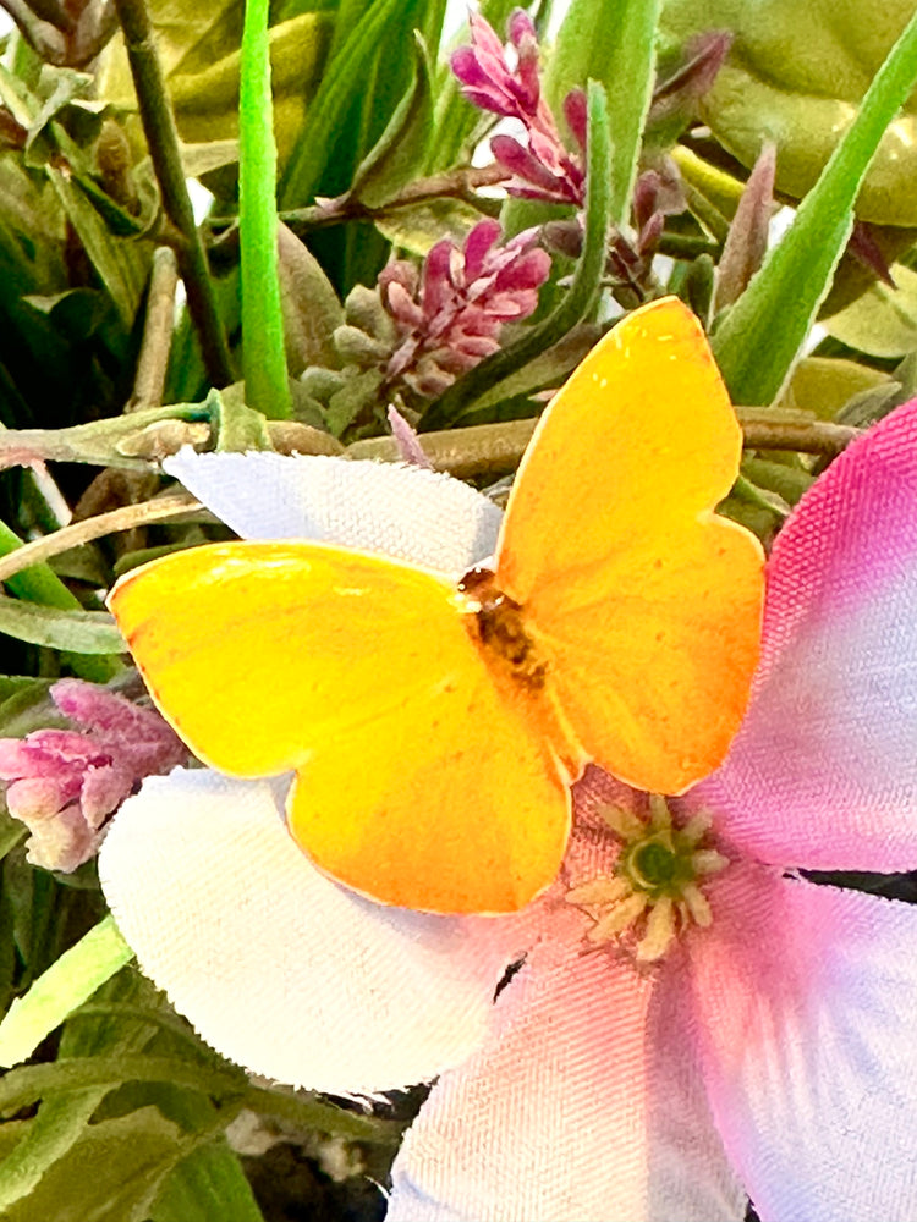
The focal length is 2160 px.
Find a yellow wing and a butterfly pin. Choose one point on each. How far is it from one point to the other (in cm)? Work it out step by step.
Yellow wing: at (640, 555), depth ~ 15.8 cm
Butterfly pin: at (486, 650), depth ~ 15.8 cm
Offset in the image plane ~ 1.3 cm
Depth offset = 15.8 - 15.8 = 0.0 cm
Total distance = sqrt(offset in the image plane**2 + depth offset**2) = sqrt(1.3**2 + 0.0**2) = 1.3 cm
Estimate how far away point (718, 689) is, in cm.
16.1
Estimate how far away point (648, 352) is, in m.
0.156
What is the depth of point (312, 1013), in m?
0.167
